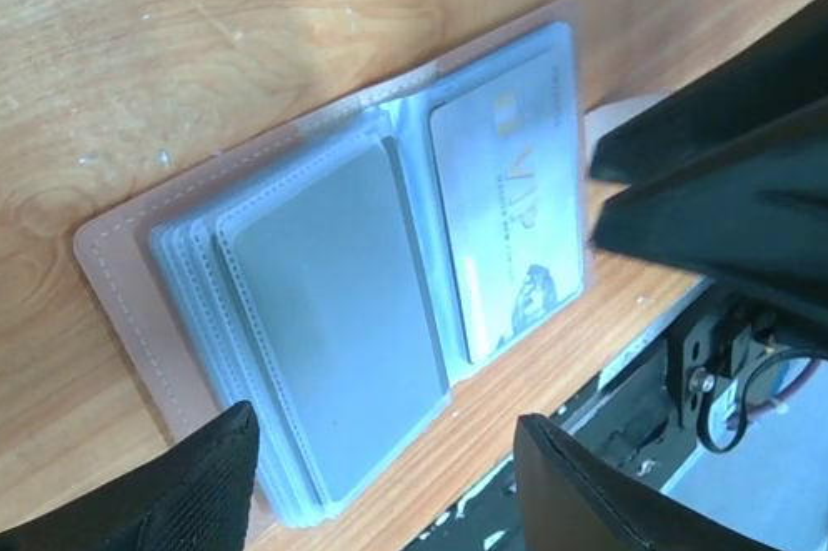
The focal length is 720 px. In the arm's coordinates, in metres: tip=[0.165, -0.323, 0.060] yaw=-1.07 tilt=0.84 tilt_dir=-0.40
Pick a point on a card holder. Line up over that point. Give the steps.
Card holder: at (277, 272)
Where the gripper would land: (292, 365)
Error right in the picture ≈ -0.003 m
Error up in the picture ≈ 0.024 m
Picture right, in the arm's axes = (cos(yaw), sin(yaw)) = (cos(-1.07), sin(-1.07)) = (0.480, -0.877)
Picture up, in the arm's axes = (-sin(yaw), cos(yaw)) = (0.877, 0.480)
Move = error right · picture right + error up · picture up = -0.003 · (0.480, -0.877) + 0.024 · (0.877, 0.480) = (0.020, 0.014) m
Target = tip + move = (0.165, -0.323) + (0.020, 0.014) = (0.185, -0.309) m
Distance to move = √(0.020² + 0.014²) = 0.024 m
Lined up before moving (within 0.02 m)? 0.024 ≥ 0.02, so no
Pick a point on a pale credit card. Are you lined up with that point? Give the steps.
Pale credit card: at (503, 127)
Where the gripper would land: (292, 365)
Error right in the picture ≈ 0.076 m
Error up in the picture ≈ 0.051 m
Picture right, in the arm's axes = (cos(yaw), sin(yaw)) = (cos(-1.07), sin(-1.07)) = (0.480, -0.877)
Picture up, in the arm's axes = (-sin(yaw), cos(yaw)) = (0.877, 0.480)
Move = error right · picture right + error up · picture up = 0.076 · (0.480, -0.877) + 0.051 · (0.877, 0.480) = (0.081, -0.042) m
Target = tip + move = (0.165, -0.323) + (0.081, -0.042) = (0.246, -0.365) m
Distance to move = √(0.081² + (-0.042)²) = 0.091 m
Lined up (within 0.02 m)? 0.091 ≥ 0.02, so no
